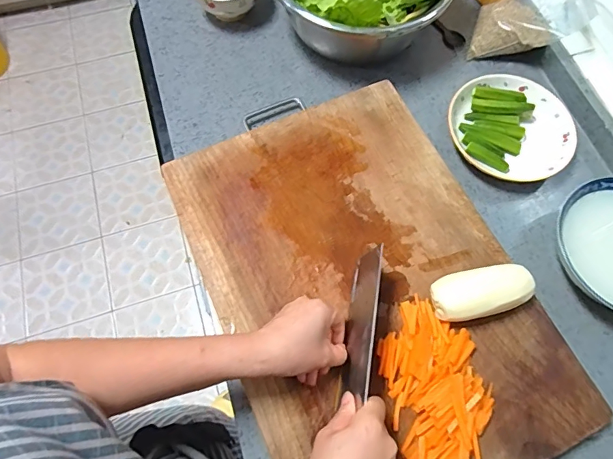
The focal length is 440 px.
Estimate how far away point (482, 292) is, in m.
0.482
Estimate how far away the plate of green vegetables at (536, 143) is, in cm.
62.7
